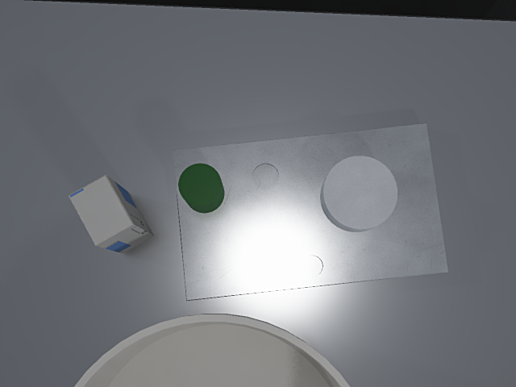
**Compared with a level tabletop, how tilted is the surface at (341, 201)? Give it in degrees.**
0°

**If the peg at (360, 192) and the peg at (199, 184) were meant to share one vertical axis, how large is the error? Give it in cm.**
10.6 centimetres

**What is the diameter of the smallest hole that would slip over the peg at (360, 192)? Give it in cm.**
5.0 centimetres

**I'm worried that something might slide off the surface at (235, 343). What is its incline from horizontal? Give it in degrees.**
0°

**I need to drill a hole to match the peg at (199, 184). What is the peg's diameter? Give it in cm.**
2.8 centimetres

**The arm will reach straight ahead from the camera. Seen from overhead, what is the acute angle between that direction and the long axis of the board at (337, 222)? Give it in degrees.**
83°

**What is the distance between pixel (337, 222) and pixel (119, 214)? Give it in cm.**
14.7 centimetres

